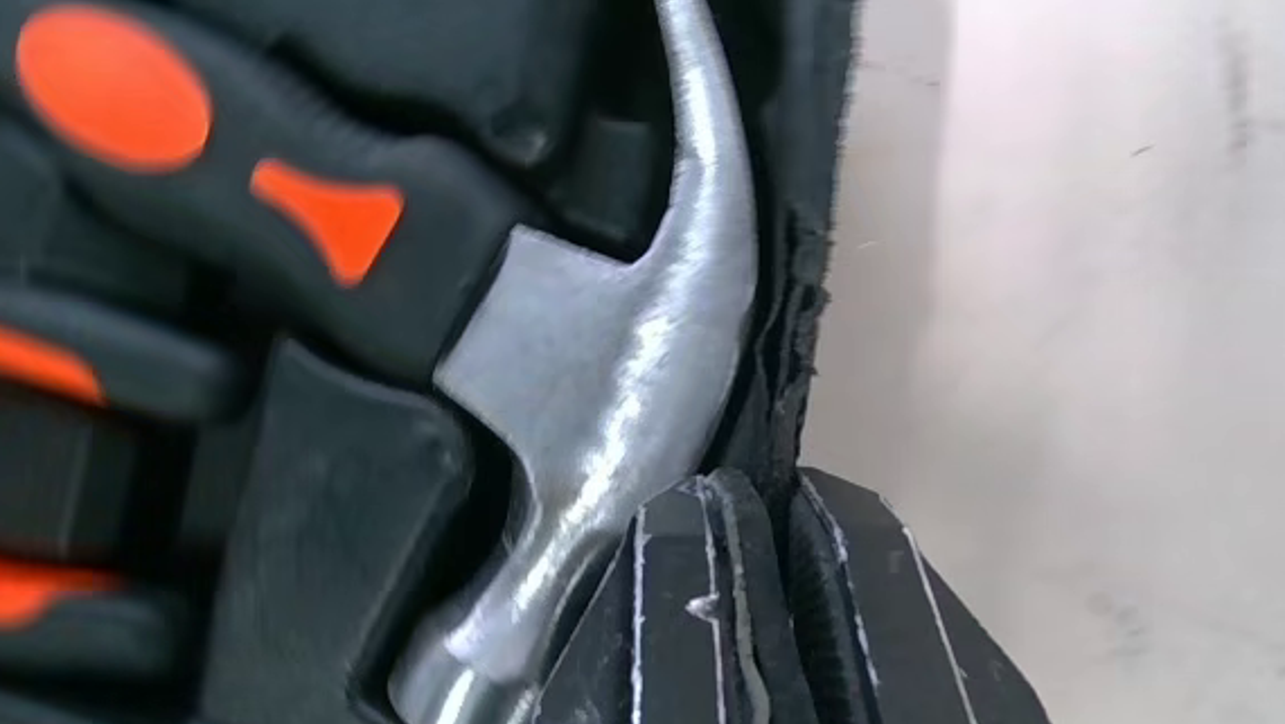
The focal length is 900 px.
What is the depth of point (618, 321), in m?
0.105
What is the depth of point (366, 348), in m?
0.112
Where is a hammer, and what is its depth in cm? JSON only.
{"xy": [603, 391], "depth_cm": 10.4}
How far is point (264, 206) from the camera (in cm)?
11.6
